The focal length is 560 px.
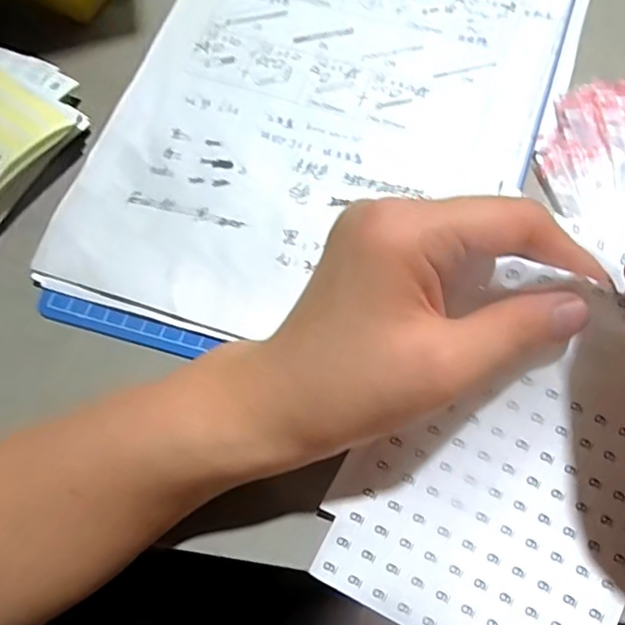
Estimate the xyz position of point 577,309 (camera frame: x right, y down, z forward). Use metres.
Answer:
(0.099, -0.001, 0.192)

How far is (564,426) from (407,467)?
69mm

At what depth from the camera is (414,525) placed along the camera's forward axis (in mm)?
225

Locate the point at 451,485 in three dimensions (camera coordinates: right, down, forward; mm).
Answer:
(61, 75, 225)

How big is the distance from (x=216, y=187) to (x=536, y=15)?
196 mm

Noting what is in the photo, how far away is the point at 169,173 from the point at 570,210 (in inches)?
8.13

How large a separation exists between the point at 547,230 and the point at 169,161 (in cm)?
21.1

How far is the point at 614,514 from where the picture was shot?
0.206m

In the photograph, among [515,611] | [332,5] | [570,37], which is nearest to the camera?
[515,611]

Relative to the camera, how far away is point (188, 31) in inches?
14.18

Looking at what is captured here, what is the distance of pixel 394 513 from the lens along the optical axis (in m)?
0.228

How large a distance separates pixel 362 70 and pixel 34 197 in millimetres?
184

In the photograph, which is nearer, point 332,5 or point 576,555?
point 576,555

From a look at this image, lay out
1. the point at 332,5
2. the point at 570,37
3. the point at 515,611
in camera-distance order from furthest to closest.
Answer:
the point at 332,5, the point at 570,37, the point at 515,611

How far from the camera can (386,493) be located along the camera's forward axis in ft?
0.754

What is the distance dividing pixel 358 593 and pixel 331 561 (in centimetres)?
1.8

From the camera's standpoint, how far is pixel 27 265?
12.83 inches

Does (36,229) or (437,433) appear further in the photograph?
(36,229)

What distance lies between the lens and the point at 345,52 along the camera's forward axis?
33.4 cm

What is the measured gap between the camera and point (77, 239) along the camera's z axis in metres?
0.323

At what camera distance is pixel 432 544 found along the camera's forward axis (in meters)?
0.222

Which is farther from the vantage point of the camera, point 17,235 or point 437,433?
point 17,235

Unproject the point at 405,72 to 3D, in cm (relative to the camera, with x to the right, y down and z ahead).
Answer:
(5.6, -12.5, 32.0)
